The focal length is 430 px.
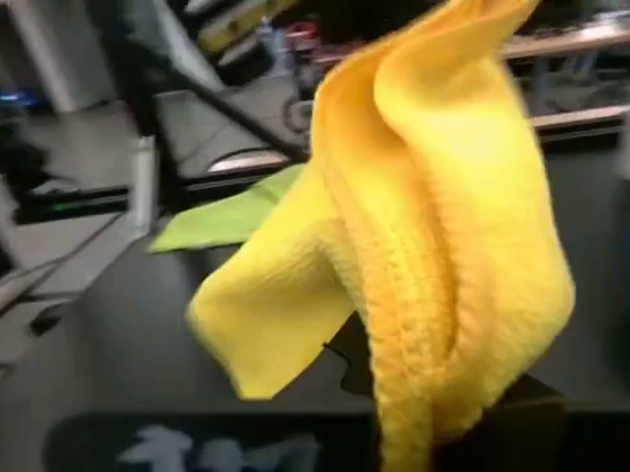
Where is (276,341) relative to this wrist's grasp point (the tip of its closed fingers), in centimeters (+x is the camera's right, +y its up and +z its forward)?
(-3.1, -1.7, 3.7)

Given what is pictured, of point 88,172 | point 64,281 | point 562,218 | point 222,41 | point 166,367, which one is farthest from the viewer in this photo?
point 88,172

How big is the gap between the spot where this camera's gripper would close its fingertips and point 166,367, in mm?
275

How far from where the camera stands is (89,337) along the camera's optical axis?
388 mm

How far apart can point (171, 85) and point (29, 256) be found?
8.821 feet

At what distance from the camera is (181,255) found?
495 millimetres

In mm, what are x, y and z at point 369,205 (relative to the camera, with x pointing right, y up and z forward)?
(11, 6, 82)

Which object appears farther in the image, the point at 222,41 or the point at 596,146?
the point at 596,146

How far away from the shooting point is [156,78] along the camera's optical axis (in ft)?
1.910

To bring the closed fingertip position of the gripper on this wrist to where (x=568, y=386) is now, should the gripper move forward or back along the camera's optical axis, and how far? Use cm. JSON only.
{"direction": "forward", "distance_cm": 13.9}

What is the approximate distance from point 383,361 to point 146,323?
367 millimetres

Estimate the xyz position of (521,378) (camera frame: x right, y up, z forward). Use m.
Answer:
(0.031, -0.021, 0.061)

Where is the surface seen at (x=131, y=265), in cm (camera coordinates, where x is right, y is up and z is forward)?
(-20.6, -3.3, 49.5)

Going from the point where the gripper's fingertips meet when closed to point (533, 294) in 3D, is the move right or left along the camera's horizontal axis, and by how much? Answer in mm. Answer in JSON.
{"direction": "right", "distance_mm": 19}

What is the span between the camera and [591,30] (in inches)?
76.45

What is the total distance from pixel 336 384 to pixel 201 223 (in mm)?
505

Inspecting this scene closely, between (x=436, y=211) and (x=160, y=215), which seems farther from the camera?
(x=160, y=215)

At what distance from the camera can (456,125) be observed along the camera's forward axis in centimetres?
8.3

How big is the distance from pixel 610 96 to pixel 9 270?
392.2 centimetres

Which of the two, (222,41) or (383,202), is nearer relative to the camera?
(383,202)

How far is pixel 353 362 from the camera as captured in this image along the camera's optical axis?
6.8 cm

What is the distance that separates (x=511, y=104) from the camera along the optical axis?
87mm

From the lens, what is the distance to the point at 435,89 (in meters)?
0.088

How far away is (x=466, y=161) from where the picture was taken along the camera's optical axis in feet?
0.253

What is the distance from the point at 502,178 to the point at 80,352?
0.392 meters

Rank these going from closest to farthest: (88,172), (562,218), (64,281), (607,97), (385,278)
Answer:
(385,278), (562,218), (64,281), (607,97), (88,172)

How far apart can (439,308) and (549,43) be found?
2.305 metres
